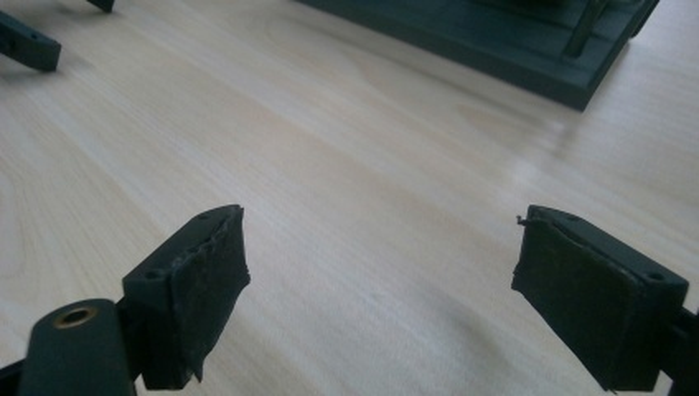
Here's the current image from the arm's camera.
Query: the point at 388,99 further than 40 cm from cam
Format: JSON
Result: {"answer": false}
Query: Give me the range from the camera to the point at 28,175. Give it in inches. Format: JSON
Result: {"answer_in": 6.6}
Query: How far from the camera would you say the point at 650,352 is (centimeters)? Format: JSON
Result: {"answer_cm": 6.6}
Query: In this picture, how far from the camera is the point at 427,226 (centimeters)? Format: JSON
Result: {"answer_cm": 14.6}
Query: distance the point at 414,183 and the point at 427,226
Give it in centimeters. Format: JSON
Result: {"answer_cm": 2.3}
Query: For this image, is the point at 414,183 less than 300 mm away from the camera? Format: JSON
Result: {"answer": true}
